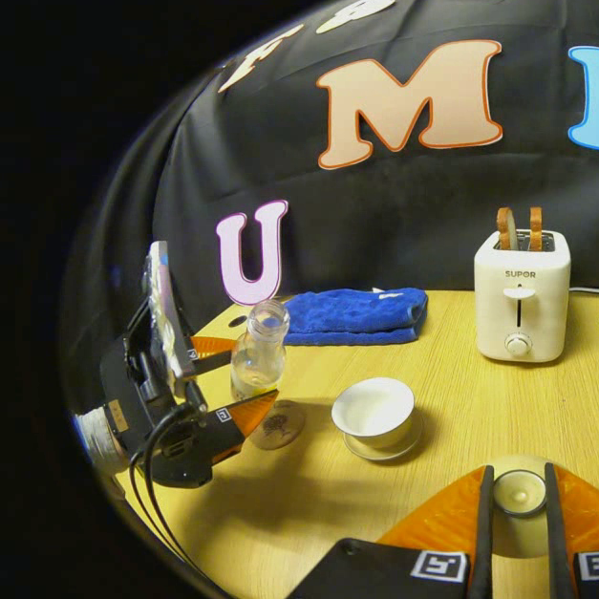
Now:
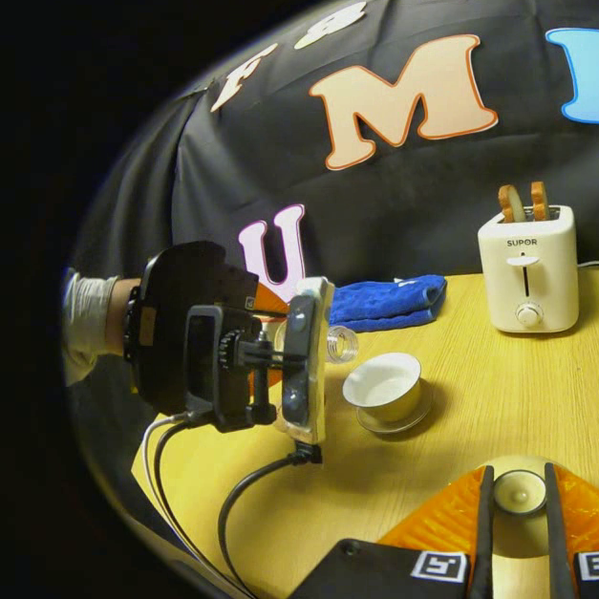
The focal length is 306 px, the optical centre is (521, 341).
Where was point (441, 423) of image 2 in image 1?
[431, 451]
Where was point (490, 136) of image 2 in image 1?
[492, 151]
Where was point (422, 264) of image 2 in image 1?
[404, 277]
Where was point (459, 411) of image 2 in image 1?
[448, 438]
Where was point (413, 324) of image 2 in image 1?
[394, 341]
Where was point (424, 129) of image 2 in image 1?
[426, 136]
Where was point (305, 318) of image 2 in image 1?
moved
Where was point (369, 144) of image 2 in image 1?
[366, 146]
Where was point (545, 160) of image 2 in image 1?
[543, 182]
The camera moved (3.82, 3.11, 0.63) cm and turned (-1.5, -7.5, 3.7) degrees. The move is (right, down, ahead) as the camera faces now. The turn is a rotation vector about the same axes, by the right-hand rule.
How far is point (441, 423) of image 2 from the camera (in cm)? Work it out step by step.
Match in image 1: (431, 451)
Lens distortion: too large to triangulate
Depth by eye ≈ 30.6 cm
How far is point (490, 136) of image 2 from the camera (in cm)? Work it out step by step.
Match in image 1: (492, 151)
Lens distortion: too large to triangulate
Depth by eye ≈ 46.1 cm
